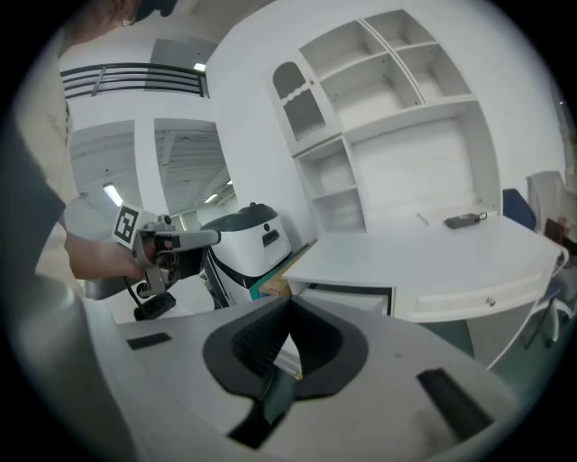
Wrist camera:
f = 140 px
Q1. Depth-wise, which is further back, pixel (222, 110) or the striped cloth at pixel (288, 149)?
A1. Not in the image.

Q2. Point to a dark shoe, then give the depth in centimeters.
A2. Not in frame.

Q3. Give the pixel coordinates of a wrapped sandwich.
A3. No wrapped sandwich in view.

